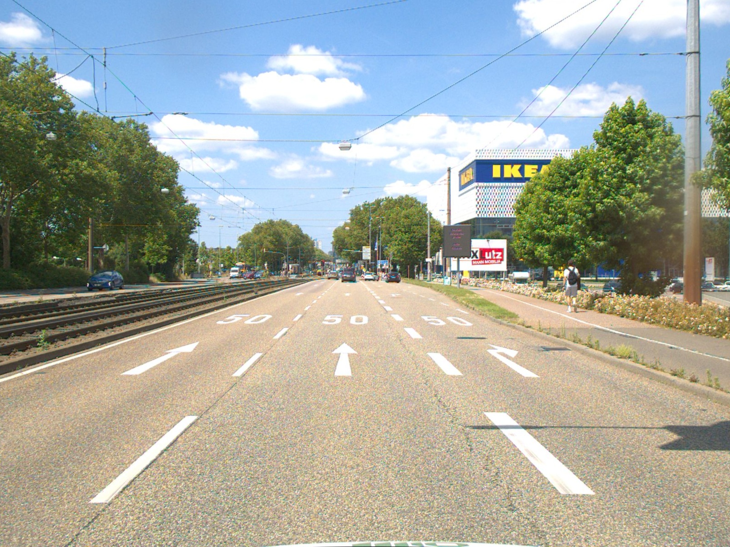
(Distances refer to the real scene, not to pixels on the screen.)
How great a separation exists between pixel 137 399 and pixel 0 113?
40281 mm

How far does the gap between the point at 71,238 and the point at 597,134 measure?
50.4 m

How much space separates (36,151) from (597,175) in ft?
117

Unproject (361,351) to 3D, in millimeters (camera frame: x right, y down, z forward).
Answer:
(-75, 1483, 14667)

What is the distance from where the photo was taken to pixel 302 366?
12413 millimetres

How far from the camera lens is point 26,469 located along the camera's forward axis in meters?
5.95

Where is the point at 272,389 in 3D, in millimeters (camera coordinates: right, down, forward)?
(-1256, 1504, 10012)

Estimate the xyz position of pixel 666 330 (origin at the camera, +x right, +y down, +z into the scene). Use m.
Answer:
(7.24, 1.32, 17.66)

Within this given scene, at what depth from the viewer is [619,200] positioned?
25.6 m

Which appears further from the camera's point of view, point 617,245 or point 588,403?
point 617,245

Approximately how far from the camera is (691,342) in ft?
48.8

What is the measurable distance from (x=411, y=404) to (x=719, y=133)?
10.1 metres

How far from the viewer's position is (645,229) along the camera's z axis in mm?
25577

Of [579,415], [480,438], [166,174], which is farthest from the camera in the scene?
[166,174]

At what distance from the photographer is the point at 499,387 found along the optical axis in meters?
10.3

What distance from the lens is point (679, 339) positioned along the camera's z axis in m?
15.5

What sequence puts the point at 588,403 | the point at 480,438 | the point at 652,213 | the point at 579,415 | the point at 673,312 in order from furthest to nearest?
the point at 652,213
the point at 673,312
the point at 588,403
the point at 579,415
the point at 480,438

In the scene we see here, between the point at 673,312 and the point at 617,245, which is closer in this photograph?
the point at 673,312

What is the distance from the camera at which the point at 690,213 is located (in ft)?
68.9

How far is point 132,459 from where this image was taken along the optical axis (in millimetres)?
6303

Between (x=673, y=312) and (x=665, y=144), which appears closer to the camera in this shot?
(x=673, y=312)

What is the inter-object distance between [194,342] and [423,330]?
634 centimetres

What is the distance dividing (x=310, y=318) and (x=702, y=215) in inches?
482
